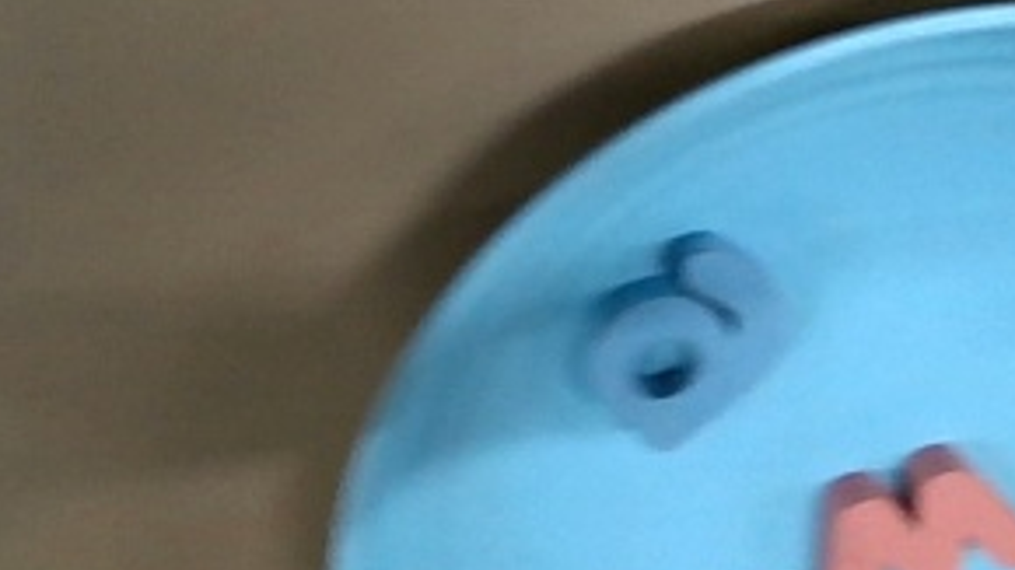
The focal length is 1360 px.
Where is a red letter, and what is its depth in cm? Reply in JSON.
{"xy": [918, 529], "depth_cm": 22.1}
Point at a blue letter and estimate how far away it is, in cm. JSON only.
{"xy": [673, 337], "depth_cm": 21.0}
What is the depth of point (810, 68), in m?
0.18
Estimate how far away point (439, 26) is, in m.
0.20
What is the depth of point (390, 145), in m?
0.21
